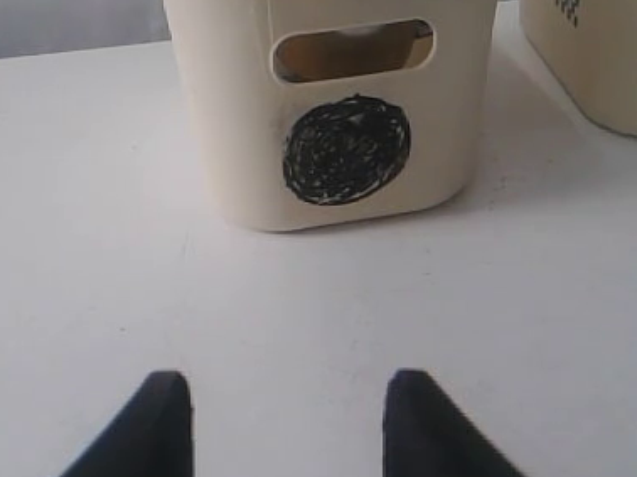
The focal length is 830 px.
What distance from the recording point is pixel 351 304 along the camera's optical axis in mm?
447

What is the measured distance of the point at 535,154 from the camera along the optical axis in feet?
1.855

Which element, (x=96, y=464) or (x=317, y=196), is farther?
(x=317, y=196)

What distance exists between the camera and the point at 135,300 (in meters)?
0.458

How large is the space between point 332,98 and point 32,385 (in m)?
0.213

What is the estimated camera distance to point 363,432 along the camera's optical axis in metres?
0.373

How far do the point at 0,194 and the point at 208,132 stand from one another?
0.600 ft

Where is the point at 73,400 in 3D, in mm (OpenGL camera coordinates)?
(-119, -79, -402)

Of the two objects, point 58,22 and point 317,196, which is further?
point 58,22

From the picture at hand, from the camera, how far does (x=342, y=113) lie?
1.484ft

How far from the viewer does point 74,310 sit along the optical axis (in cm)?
45.3

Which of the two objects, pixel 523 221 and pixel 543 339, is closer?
pixel 543 339

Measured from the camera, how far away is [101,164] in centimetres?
58.5

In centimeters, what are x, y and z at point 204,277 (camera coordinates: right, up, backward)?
(-6.5, -2.2, -47.4)

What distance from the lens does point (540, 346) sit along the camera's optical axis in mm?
414

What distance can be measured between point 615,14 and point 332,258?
24.1 cm

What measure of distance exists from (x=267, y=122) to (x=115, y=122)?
231 mm

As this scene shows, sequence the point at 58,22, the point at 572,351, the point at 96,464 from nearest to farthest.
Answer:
1. the point at 96,464
2. the point at 572,351
3. the point at 58,22

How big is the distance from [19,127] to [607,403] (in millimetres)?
471

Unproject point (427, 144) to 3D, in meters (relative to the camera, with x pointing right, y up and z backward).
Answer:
(0.062, 0.054, -0.477)

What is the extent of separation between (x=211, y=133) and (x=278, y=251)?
8.1cm

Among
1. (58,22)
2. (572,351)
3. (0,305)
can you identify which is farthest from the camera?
(58,22)

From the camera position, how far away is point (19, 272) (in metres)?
0.484
